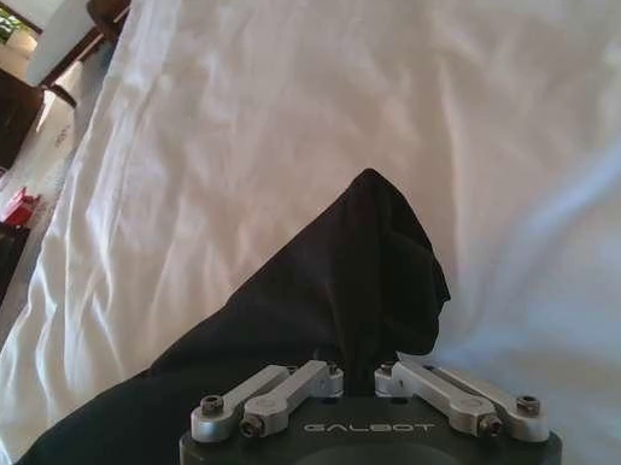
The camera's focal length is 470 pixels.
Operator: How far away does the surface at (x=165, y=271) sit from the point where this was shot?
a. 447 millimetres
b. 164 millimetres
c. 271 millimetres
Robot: a. 447 millimetres
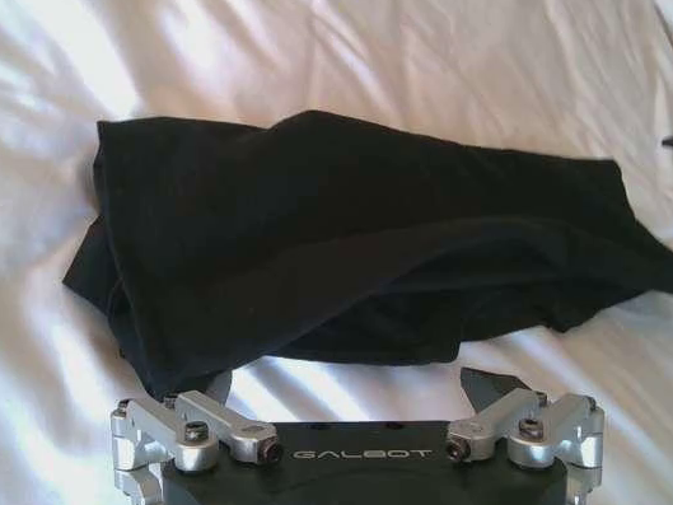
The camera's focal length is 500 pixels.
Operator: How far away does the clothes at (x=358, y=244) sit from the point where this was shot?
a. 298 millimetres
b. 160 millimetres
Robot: a. 298 millimetres
